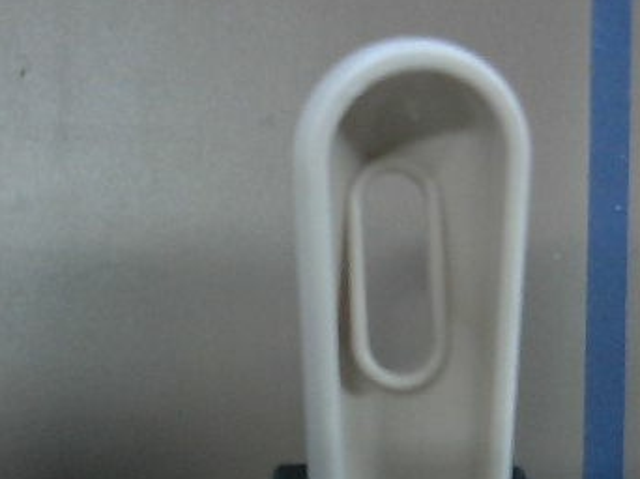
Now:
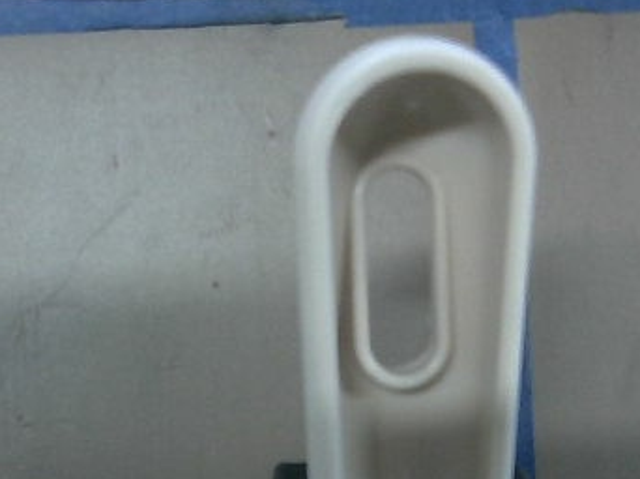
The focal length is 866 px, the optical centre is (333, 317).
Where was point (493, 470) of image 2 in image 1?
moved
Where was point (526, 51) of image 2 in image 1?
out of view
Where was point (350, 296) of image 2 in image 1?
moved
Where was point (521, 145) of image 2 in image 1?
moved
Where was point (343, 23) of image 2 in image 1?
out of view
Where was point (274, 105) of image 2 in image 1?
out of view
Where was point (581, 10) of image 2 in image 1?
out of view
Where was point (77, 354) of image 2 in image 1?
out of view
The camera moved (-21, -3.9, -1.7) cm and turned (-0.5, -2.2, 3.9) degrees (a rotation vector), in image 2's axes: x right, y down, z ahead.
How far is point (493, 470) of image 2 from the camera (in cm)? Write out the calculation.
In image 1: it moved, so can't triangulate
Estimated depth ~ 13.9 cm
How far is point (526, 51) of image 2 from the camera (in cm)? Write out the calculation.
In image 1: out of view, so can't triangulate
Estimated depth ~ 22.7 cm
